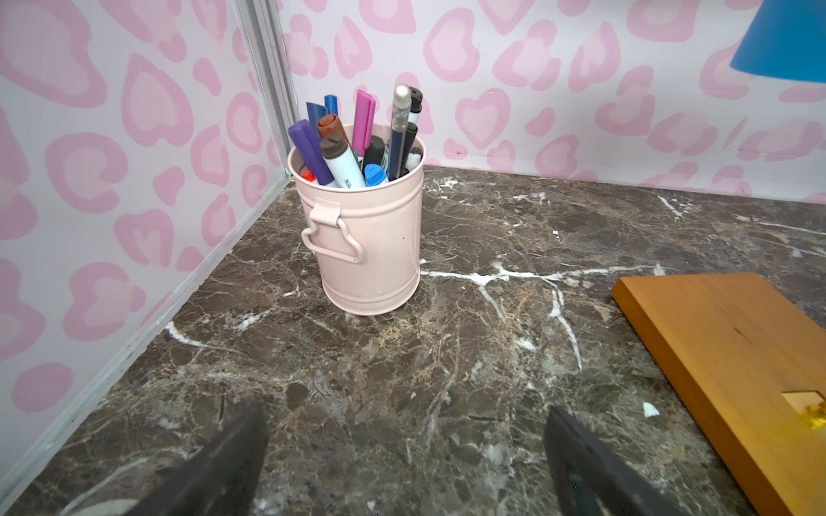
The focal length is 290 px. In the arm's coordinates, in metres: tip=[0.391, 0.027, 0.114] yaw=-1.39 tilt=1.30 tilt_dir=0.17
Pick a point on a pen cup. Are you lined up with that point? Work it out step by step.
Pen cup: pixel (362, 233)
Going straight down, the gripper lands at: (402, 493)
Gap right in the picture ≈ -0.026 m
Gap up in the picture ≈ 0.113 m
Picture right, in the arm's axes = (cos(yaw), sin(yaw)) = (cos(-1.39), sin(-1.39)) = (0.180, -0.984)
Picture up, in the arm's axes = (-sin(yaw), cos(yaw)) = (0.984, 0.180)
Move = gap right * picture right + gap up * picture up = -0.026 * (0.180, -0.984) + 0.113 * (0.984, 0.180) = (0.107, 0.046) m
New position = tip + move = (0.391, 0.027) + (0.107, 0.046) = (0.498, 0.073) m
Length of the move = sqrt(0.107^2 + 0.046^2) = 0.116 m
Lined up (within 0.02 m)? 0.116 >= 0.02, so no
